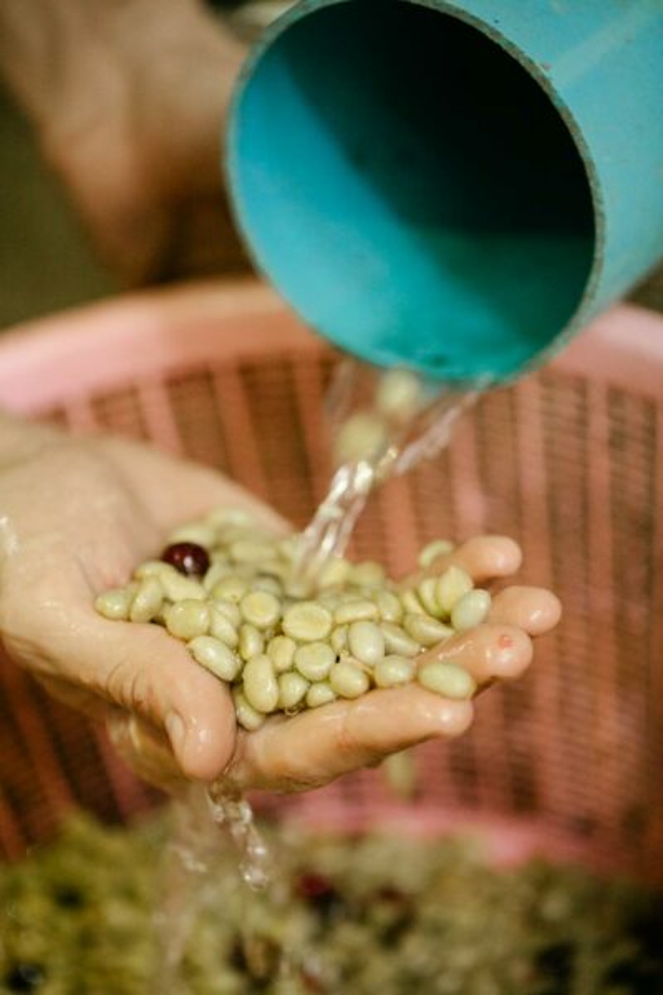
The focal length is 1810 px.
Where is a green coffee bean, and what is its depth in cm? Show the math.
Location: (261, 684)
Endpoints: (257, 655), (266, 713)
Apparent size = √((266 − 257)² + (713 − 655)²) = 59 px
Physical size ≈ 1.2 cm
Distance = focal length × physical size ÷ apparent size = 1810 × 1.2 ÷ 59 = 36.8 cm
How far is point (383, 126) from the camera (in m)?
0.45
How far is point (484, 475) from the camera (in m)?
0.49
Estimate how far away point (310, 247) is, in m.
0.45
